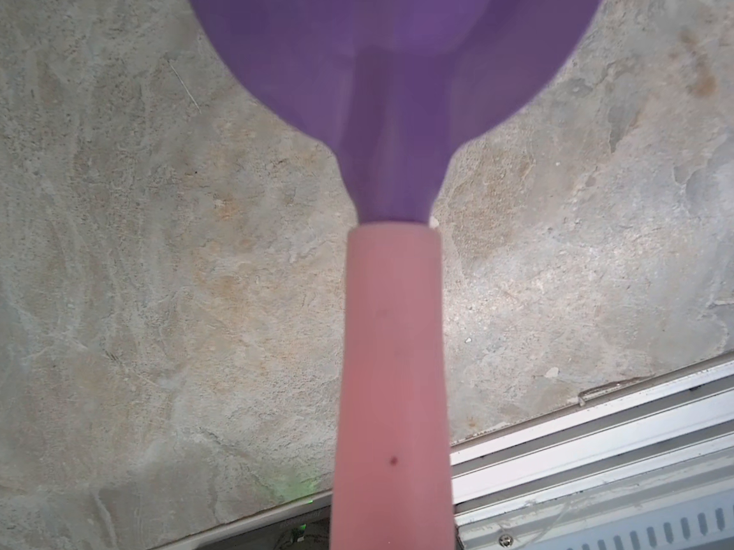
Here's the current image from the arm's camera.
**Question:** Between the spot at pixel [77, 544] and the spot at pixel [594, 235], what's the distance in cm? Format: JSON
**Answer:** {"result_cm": 41.0}

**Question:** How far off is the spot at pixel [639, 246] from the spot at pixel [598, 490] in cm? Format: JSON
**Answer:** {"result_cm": 15.2}

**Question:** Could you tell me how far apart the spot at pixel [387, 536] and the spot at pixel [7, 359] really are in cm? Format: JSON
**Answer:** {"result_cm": 31.6}

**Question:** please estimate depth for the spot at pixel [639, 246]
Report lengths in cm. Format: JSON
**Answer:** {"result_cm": 21.9}

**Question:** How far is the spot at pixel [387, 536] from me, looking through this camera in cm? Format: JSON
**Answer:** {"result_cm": 6.0}

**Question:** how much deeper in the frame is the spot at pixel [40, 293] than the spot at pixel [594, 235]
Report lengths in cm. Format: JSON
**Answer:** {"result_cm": 4.5}

